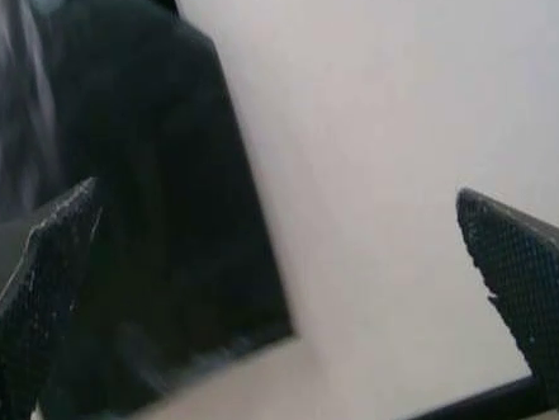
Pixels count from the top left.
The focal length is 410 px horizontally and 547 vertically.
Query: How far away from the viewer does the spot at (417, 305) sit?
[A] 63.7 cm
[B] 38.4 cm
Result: A
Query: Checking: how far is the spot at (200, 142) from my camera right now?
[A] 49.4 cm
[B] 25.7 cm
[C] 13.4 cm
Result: A
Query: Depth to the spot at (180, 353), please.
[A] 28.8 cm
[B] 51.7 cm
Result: B
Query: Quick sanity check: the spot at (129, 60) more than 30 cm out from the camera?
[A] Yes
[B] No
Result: A
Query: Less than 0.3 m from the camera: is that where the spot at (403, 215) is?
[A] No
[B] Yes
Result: A
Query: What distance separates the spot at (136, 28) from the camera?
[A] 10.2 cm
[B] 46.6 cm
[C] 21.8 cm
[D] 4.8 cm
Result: B
